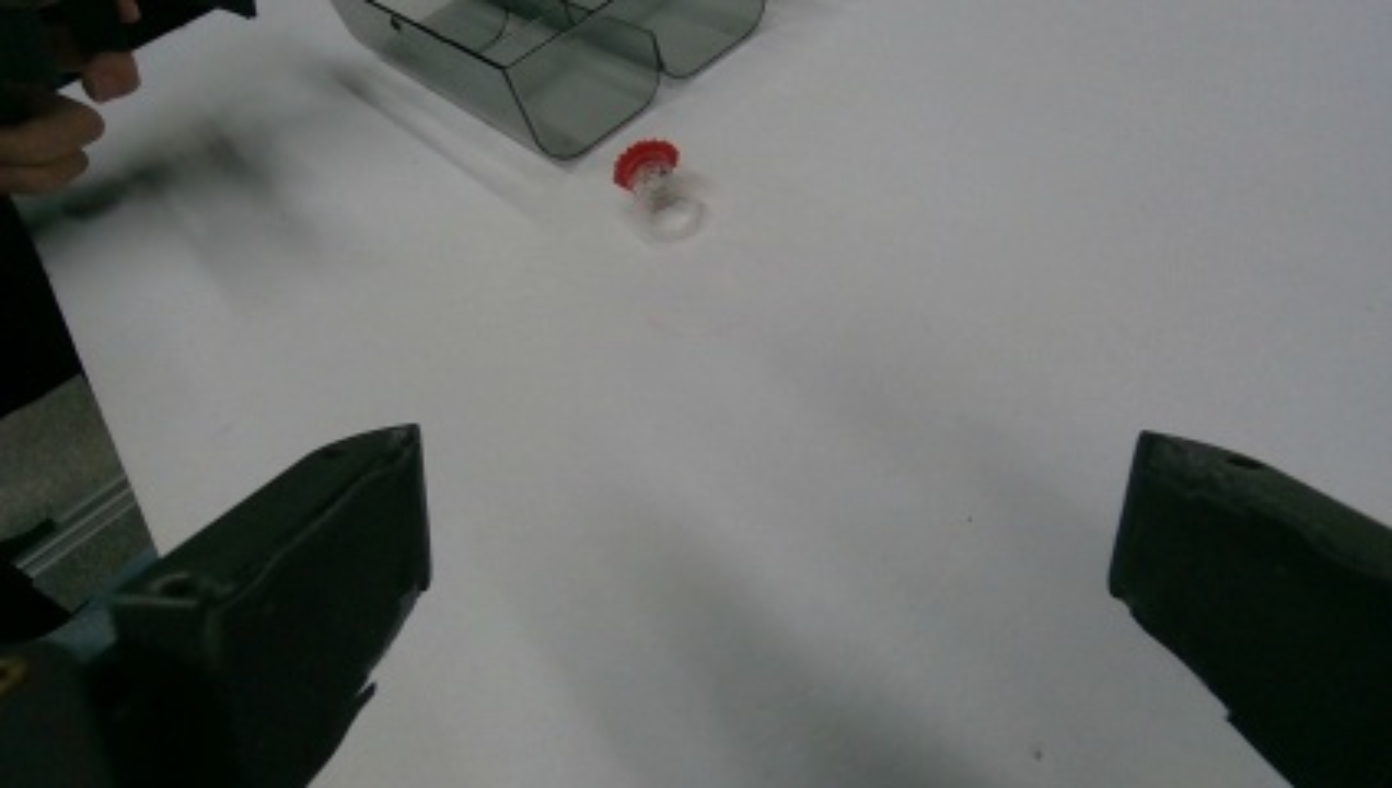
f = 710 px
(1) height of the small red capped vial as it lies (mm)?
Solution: 17 millimeters
